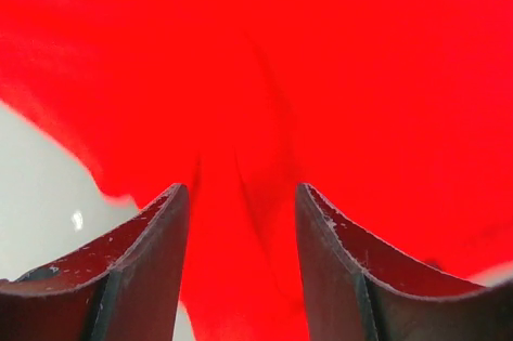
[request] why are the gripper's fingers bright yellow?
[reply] they aren't yellow, the gripper's fingers are dark, close to black.
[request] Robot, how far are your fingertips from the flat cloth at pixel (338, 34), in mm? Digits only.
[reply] 93
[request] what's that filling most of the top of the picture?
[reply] it looks like a piece of bright red cloth.
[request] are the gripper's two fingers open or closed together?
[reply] open, with a gap between them
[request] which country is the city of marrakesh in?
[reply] morocco
